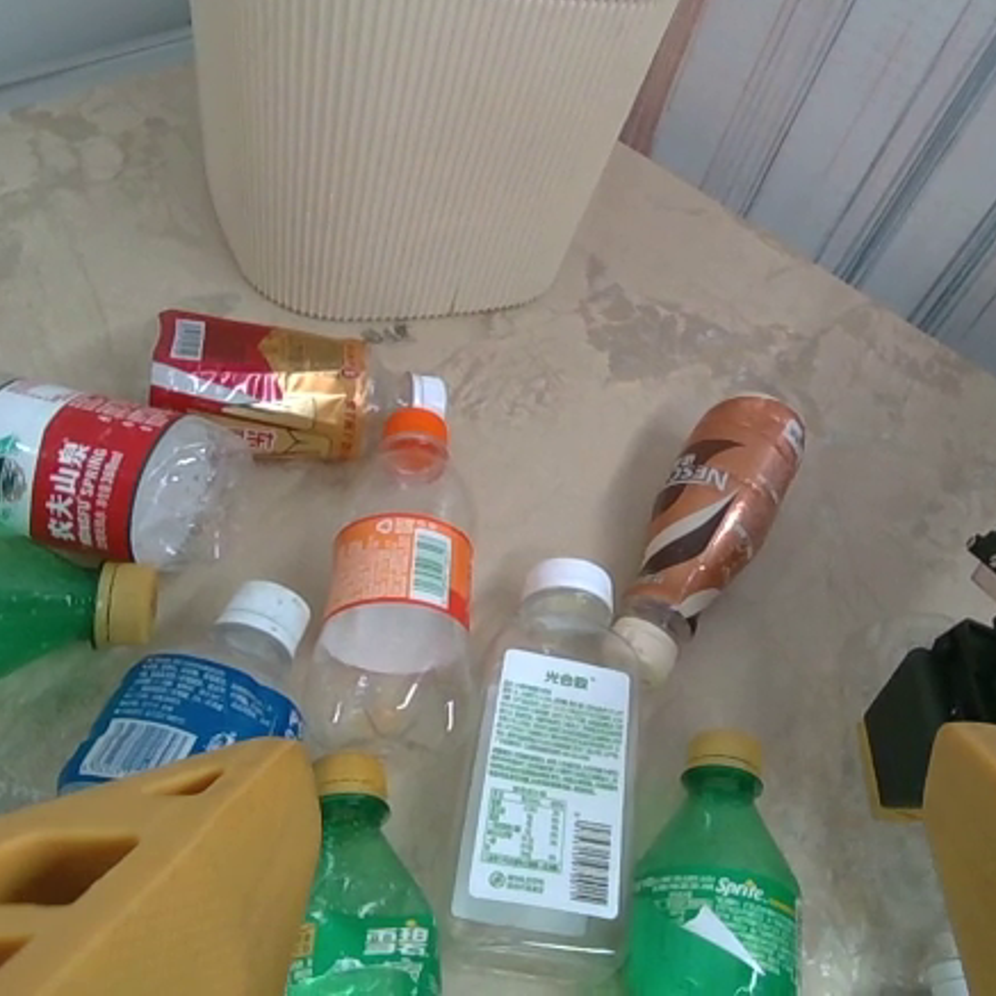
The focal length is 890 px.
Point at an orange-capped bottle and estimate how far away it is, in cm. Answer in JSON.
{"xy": [399, 575], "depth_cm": 33.7}
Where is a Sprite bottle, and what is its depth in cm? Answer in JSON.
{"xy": [714, 894], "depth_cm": 29.7}
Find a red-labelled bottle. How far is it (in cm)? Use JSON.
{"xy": [80, 484], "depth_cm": 31.8}
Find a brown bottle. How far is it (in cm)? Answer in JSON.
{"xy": [714, 507], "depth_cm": 42.1}
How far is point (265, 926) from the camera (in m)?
0.08
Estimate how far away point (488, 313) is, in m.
0.54
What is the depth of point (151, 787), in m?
0.08
